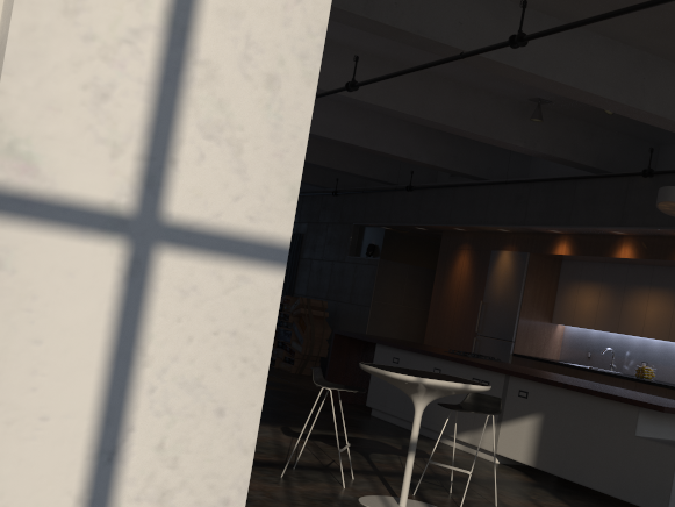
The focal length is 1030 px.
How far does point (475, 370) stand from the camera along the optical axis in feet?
35.2

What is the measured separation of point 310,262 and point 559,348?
675 cm

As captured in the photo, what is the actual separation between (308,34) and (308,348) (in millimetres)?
16110

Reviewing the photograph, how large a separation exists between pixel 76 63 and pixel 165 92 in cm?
12

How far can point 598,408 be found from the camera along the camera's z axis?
28.7 ft

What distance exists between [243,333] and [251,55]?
39 cm

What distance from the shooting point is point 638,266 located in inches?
497

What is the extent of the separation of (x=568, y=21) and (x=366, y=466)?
410cm

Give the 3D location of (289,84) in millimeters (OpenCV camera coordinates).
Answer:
(-65, -238, 1500)

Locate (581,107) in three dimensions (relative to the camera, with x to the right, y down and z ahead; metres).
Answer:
(2.75, -1.66, 11.53)

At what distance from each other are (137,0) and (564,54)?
7600 millimetres

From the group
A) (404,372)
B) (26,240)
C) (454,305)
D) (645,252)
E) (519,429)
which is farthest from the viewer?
(454,305)

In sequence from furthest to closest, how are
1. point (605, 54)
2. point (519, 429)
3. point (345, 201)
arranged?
point (345, 201)
point (519, 429)
point (605, 54)

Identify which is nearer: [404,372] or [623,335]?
[404,372]

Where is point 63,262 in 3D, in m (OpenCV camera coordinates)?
(-0.35, 0.01, 1.39)

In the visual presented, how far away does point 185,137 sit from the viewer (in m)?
1.44

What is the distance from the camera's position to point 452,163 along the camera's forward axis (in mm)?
14806

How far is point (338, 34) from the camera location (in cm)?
1055

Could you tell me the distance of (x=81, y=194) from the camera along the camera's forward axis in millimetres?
1393

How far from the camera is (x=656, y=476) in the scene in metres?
7.93

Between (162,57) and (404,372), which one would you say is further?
(404,372)

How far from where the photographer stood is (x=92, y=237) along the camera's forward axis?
1399 millimetres

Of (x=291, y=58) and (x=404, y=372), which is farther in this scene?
(x=404, y=372)
